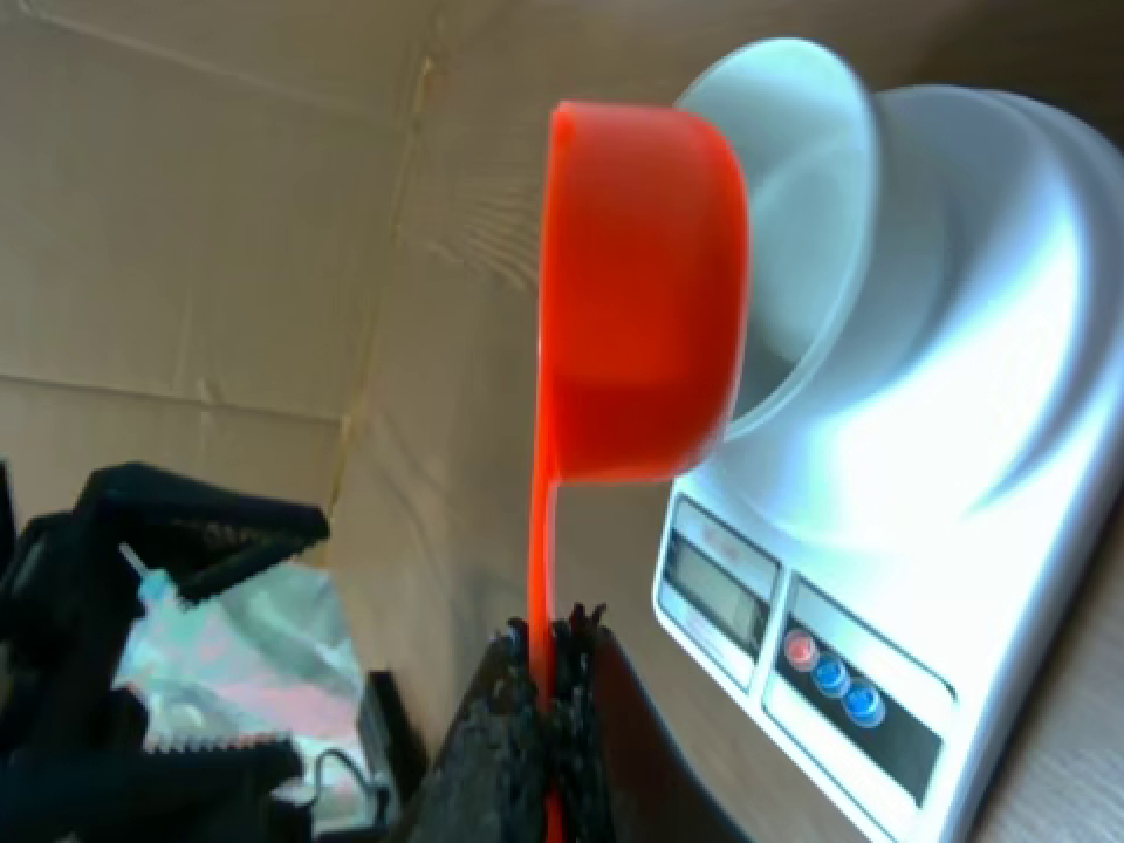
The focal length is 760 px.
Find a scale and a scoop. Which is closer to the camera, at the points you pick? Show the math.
Scale: pixel (883, 528), depth: about 21.9 cm
Scoop: pixel (628, 324), depth: about 9.8 cm
Depths: 9.8 < 21.9
Closer to the camera: scoop
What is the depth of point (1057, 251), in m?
0.181
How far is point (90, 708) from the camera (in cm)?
25.4
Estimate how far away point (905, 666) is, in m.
0.220
